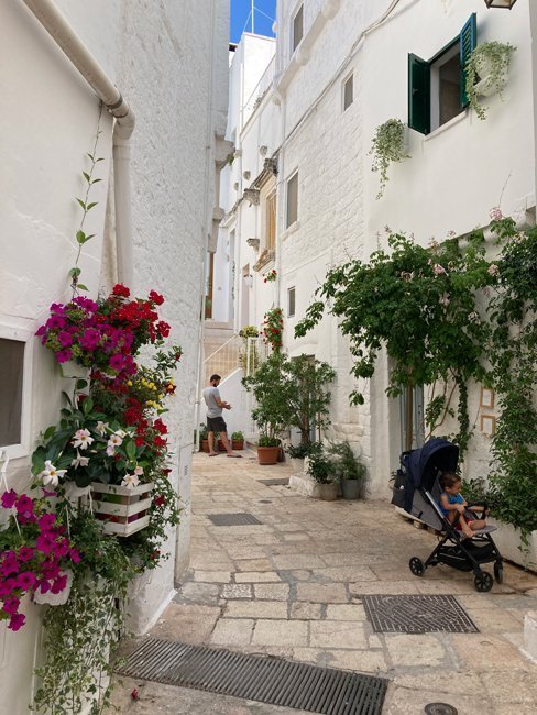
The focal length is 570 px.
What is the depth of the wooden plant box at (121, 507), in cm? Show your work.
Edges: (91, 501), (152, 501)
True size ≈ 26.4 cm
Size in pixels = 152 - 91 = 61 px
Depth = focal length * true size / size in pixels = 570 * 26.4 / 61 = 246.7 cm
